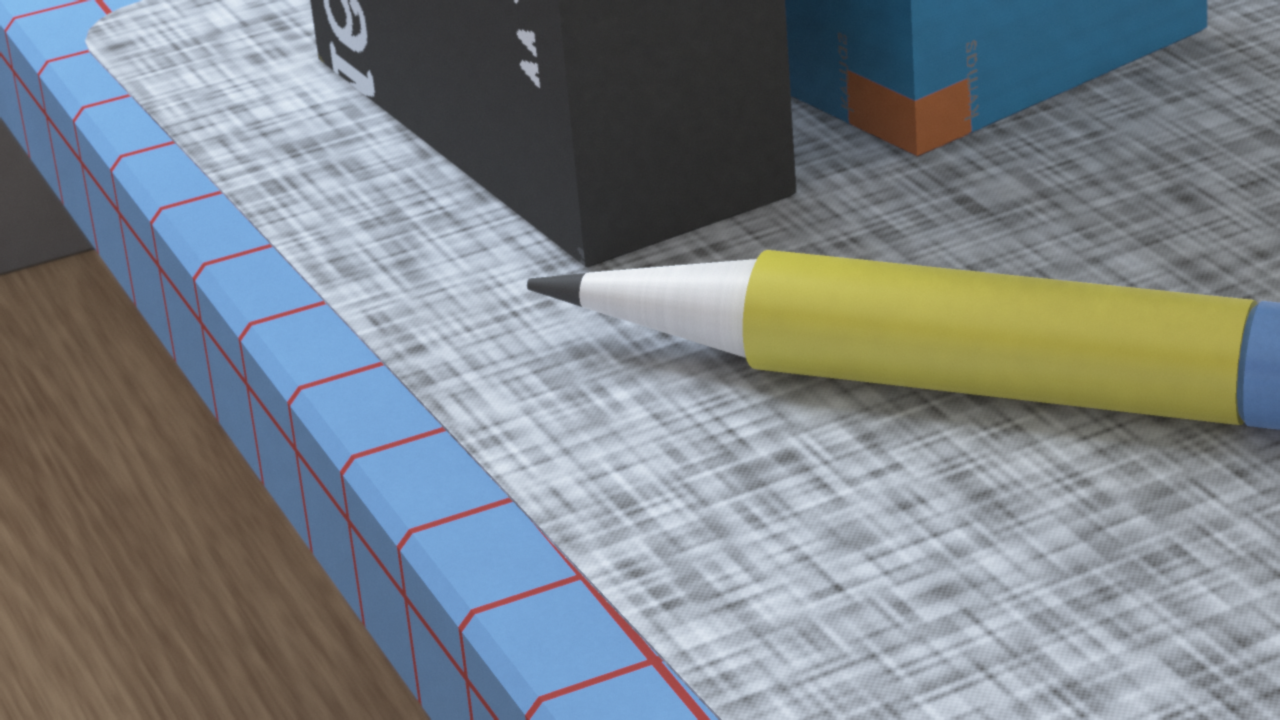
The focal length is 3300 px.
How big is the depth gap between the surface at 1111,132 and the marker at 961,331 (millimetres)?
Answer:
74 millimetres
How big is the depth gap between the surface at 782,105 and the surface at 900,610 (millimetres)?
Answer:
88 millimetres
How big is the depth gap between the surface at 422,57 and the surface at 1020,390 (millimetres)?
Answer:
77 millimetres
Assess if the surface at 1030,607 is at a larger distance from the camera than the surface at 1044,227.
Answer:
no
